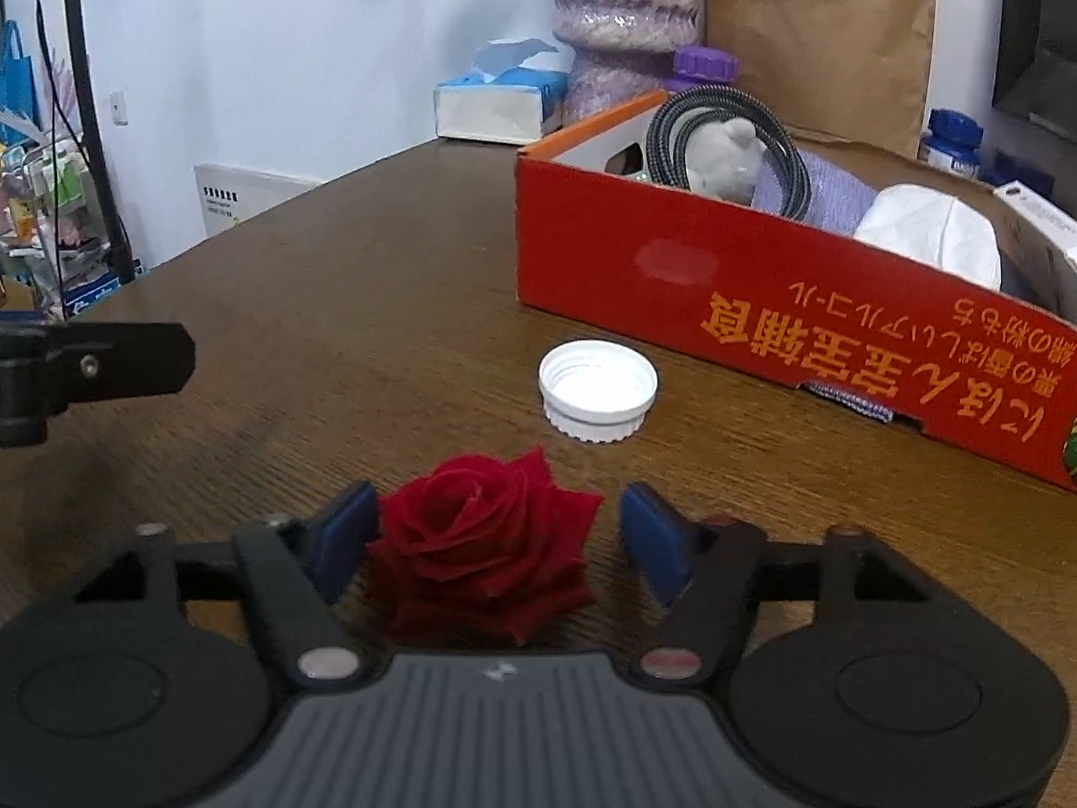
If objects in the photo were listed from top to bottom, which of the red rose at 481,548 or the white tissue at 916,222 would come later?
the red rose
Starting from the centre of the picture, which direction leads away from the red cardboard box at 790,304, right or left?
left
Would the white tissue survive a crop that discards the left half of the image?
yes
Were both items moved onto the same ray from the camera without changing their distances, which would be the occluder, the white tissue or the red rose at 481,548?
the red rose
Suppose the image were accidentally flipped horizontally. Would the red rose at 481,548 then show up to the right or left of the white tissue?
right
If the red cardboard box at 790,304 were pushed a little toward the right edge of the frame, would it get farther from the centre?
yes
